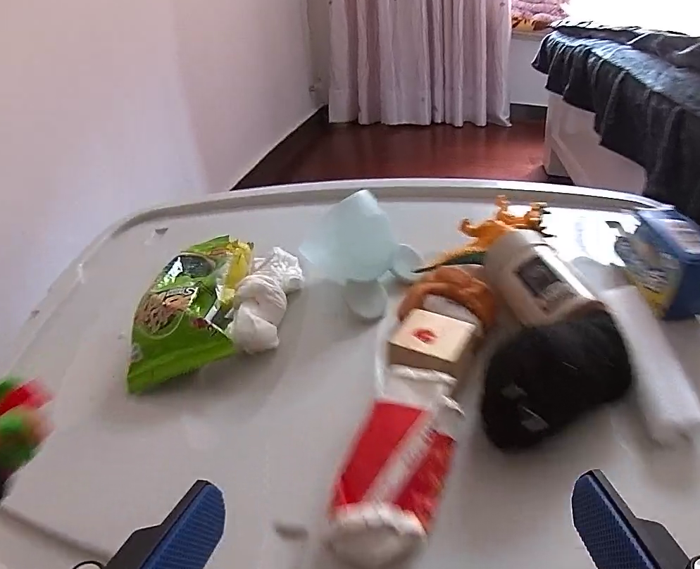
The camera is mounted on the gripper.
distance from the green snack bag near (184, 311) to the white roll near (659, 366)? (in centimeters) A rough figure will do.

28

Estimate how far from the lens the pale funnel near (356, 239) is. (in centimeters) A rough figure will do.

27

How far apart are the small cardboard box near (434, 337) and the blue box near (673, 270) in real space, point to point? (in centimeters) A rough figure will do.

16

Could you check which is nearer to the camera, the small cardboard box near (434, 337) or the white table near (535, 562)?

white table

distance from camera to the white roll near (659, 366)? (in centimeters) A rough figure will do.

19

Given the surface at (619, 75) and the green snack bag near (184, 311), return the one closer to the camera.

green snack bag near (184, 311)

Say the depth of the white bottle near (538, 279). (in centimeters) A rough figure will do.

23

